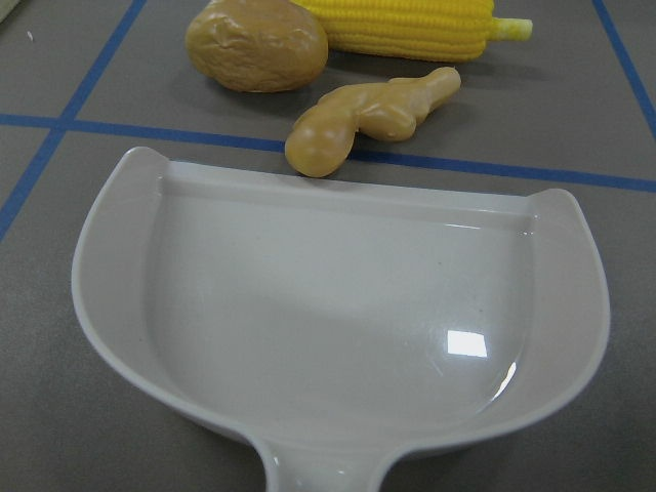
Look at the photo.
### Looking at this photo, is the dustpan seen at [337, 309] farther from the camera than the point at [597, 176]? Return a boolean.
False

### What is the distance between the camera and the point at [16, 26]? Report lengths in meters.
The point at [16, 26] sits about 0.366 meters away.

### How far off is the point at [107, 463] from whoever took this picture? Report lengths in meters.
That's 0.193 meters.

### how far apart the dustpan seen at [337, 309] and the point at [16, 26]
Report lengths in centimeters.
~34.4 centimeters

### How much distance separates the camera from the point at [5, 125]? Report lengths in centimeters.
It's 30.3 centimeters away.

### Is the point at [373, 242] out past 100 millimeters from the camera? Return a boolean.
True

